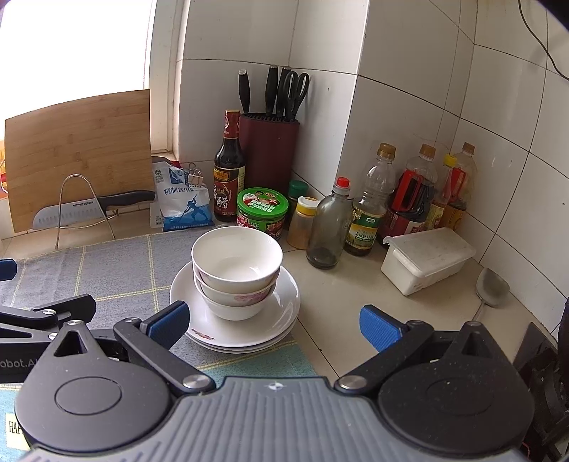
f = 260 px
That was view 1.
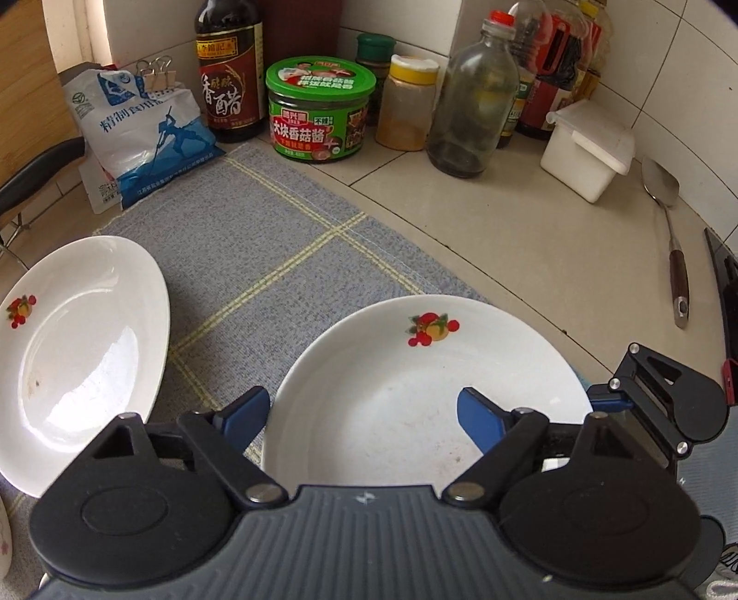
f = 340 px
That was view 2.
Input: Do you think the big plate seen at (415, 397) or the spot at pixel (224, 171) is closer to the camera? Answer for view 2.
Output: big plate seen at (415, 397)
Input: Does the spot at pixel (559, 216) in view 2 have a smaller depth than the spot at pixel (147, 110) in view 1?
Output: Yes.
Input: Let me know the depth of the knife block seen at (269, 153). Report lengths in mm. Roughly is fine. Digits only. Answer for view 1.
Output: 539
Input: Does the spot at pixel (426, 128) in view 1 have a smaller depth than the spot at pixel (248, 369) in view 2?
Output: No.
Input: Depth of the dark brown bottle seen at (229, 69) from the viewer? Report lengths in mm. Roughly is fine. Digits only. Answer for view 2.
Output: 244
